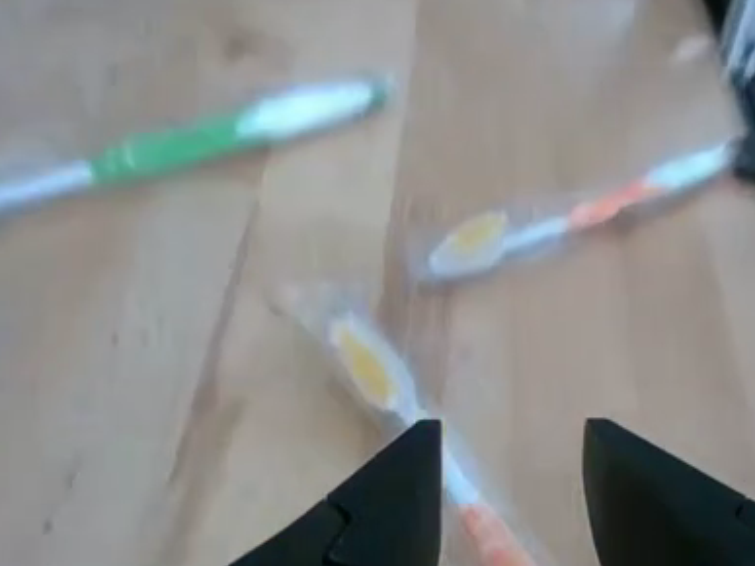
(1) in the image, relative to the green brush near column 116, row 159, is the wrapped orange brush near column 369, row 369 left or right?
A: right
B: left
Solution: A
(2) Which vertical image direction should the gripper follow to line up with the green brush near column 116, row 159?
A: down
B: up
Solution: B
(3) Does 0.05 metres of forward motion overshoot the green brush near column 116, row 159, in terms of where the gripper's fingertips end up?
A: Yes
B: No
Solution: B
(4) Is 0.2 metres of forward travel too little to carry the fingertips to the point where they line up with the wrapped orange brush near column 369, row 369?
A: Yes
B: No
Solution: B
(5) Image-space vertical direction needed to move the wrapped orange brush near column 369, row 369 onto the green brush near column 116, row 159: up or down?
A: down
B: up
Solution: B
